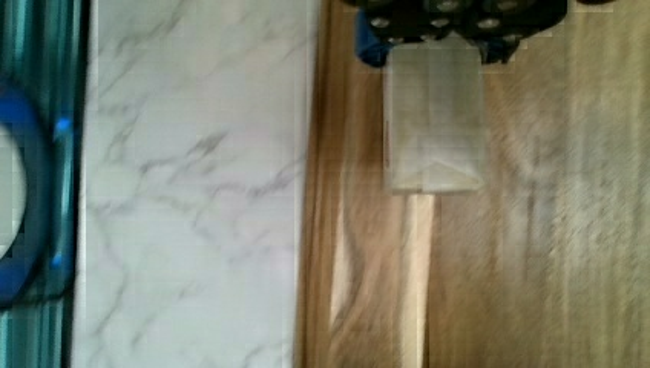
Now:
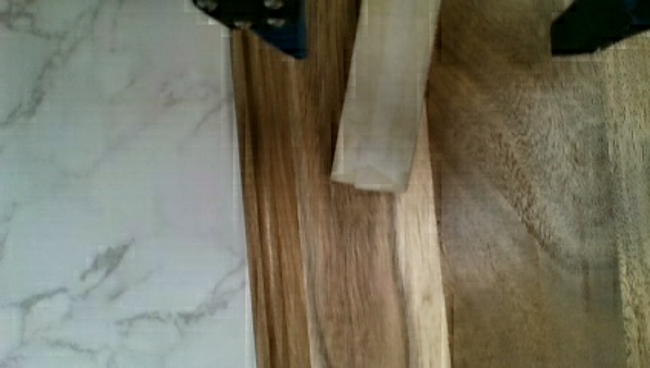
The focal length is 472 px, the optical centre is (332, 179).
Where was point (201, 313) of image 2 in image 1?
[266, 190]
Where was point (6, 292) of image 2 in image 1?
[131, 155]
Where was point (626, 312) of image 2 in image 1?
[557, 219]
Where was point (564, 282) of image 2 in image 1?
[519, 194]
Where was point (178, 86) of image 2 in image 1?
[275, 27]
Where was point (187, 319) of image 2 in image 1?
[256, 193]
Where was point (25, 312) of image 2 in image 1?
[142, 173]
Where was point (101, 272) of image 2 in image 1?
[202, 151]
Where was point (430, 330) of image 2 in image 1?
[422, 214]
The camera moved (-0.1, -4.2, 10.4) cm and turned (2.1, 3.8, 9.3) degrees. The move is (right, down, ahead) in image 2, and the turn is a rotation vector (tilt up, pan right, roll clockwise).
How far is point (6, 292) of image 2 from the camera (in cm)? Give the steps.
Same point in image 1: (131, 155)
Lens distortion: small
With the camera's turn undone = (131, 155) rotated by (-2.1, -3.8, -9.3) degrees = (93, 208)
Parallax in x = 93 - 6 = 87 px
Pixels from centre = 93 - 332 = -239 px
Depth = (focal length * move right - pixels from centre * move ahead) / parallax = (472 * (-0.1) - (-239) * 10.4) / 87 = (-47.2 - (-2485.6)) / 87 = 2438.4 / 87 = 28.0 cm
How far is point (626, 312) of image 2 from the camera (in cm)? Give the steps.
Same point in image 1: (557, 219)
Lens distortion: small
With the camera's turn undone = (557, 219) rotated by (-2.1, -3.8, -9.3) degrees = (525, 202)
Parallax in y = 202 - 312 = -110 px
Pixels from centre = 202 - 179 = 23 px
Depth = (focal length * move down - pixels from centre * move ahead) / parallax = (472 * (-4.2) - 23 * 10.4) / (-110) = (-1982.4 - 239.2) / (-110) = -2221.6 / (-110) = 20.2 cm
